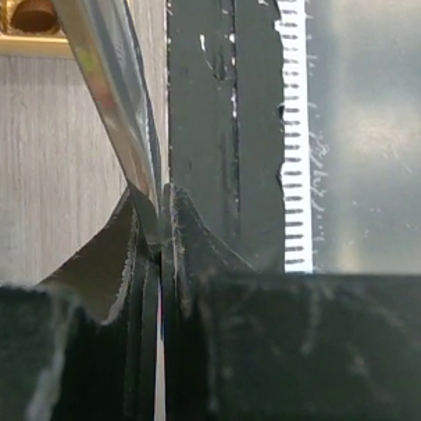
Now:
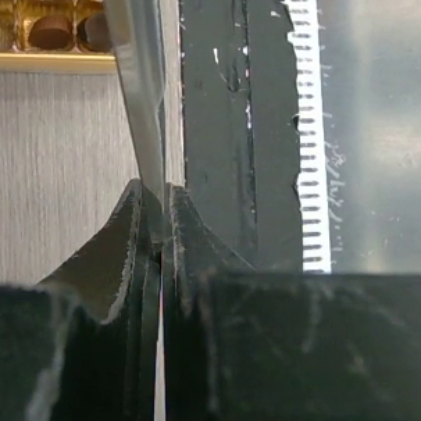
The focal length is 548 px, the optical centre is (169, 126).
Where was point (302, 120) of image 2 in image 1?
[287, 109]
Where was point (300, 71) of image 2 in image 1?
[287, 60]
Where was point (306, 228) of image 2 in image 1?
[288, 218]
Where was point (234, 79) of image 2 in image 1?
[220, 67]
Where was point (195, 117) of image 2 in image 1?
[180, 104]
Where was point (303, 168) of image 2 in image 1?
[287, 158]
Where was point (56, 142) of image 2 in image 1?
[38, 127]
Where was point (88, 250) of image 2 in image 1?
on the gripper
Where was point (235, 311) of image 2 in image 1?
on the gripper
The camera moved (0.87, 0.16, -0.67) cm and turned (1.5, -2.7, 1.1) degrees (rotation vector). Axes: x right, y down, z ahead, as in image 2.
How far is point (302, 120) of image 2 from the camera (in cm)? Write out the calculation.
Match in image 1: (287, 109)
Lens distortion: small
Without the rotation = (287, 109) rotated by (-1.5, 2.7, -1.1) degrees = (314, 121)
Parallax in x = 314 − 302 = 12 px
Pixels from centre = 314 − 169 = 145 px
Depth = (focal length × move right − pixels from centre × move ahead) / parallax = (548 × 0.87 − 145 × (-0.67)) / 12 = (476.76 − (-97.15)) / 12 = 573.91 / 12 = 47.8 cm
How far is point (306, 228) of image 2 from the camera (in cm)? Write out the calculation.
Match in image 1: (288, 218)
Lens distortion: small
Without the rotation = (288, 218) rotated by (-1.5, 2.7, -1.1) degrees = (318, 231)
Parallax in x = 318 − 306 = 12 px
Pixels from centre = 318 − 169 = 149 px
Depth = (focal length × move right − pixels from centre × move ahead) / parallax = (548 × 0.87 − 149 × (-0.67)) / 12 = (476.76 − (-99.83)) / 12 = 576.59 / 12 = 48.0 cm
